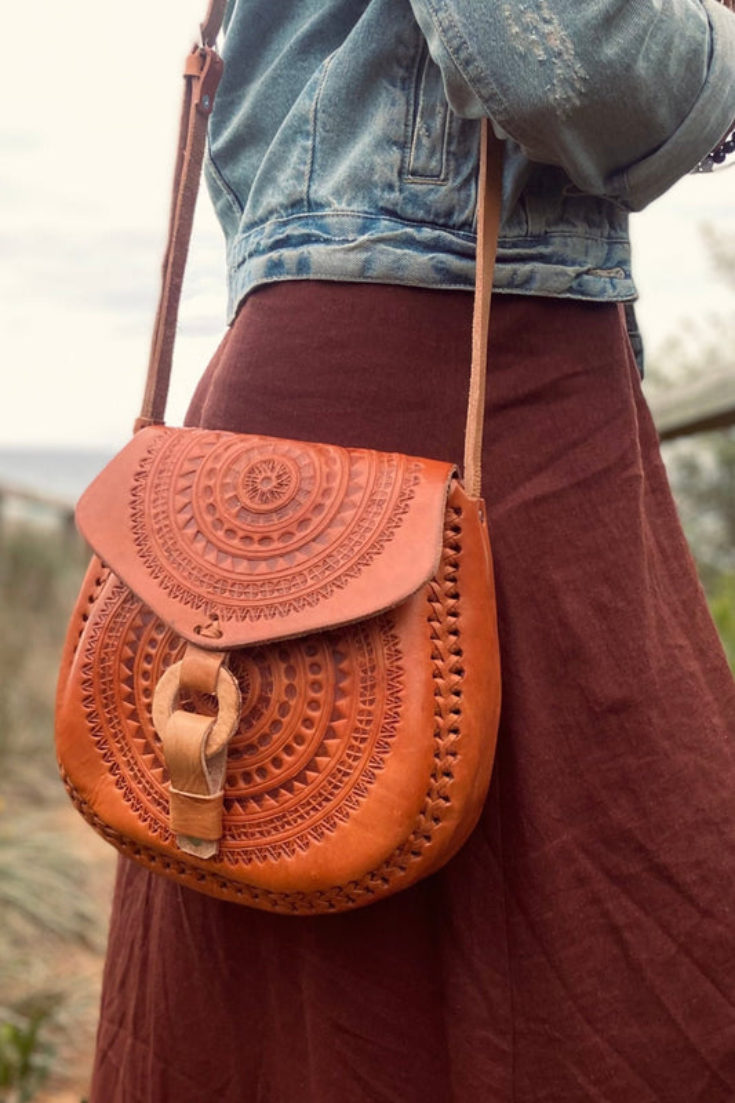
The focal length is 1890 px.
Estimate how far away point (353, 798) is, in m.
0.952
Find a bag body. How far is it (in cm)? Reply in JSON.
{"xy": [280, 666], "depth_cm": 98.1}
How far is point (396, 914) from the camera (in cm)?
102.0
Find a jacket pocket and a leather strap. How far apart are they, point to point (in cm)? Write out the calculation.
Jacket pocket: pixel (428, 124), depth ≈ 100.9 cm
Leather strap: pixel (481, 304), depth ≈ 96.8 cm
Offset in the image plane ≈ 10.5 cm
Depth offset = 100.9 - 96.8 = 4.1 cm
Total distance = √(offset in the image plane² + depth offset²) = √(10.5² + 4.1²) = 11.3 cm
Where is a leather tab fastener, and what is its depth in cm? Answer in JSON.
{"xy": [197, 746], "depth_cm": 97.0}
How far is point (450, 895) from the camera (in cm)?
100.9
